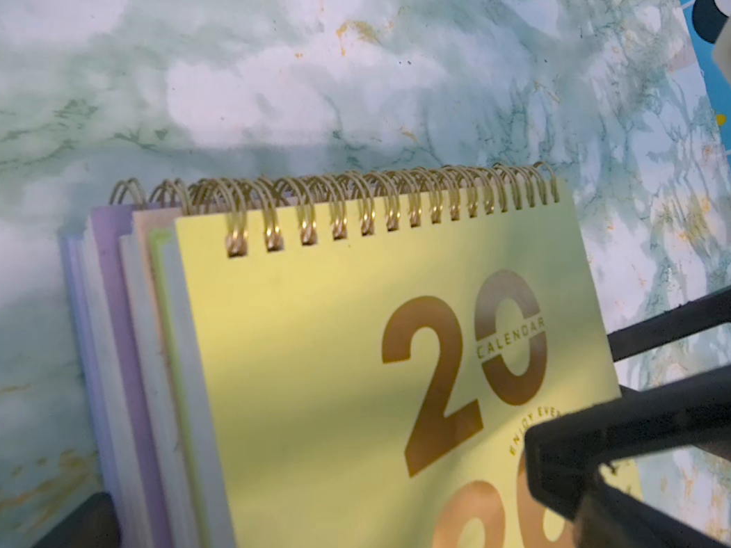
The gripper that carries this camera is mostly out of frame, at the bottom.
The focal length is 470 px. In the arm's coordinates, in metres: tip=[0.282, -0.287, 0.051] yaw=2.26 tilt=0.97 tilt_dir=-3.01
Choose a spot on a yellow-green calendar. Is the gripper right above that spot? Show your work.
Yellow-green calendar: at (382, 325)
Spot straight below the gripper: (338, 516)
Gap right in the picture: about 0.010 m
Gap up in the picture: about 0.037 m
Picture right, in the arm's axes = (cos(yaw), sin(yaw)) = (cos(2.26), sin(2.26)) = (-0.636, 0.772)
Picture up, in the arm's axes = (-sin(yaw), cos(yaw)) = (-0.772, -0.636)
Move = gap right * picture right + gap up * picture up = 0.010 * (-0.636, 0.772) + 0.037 * (-0.772, -0.636) = (-0.035, -0.016) m
New position = tip + move = (0.282, -0.287) + (-0.035, -0.016) = (0.247, -0.303) m
Length of the move = sqrt((-0.035)^2 + (-0.016)^2) = 0.038 m
Lined up (within 0.02 m)? 0.038 >= 0.02, so no
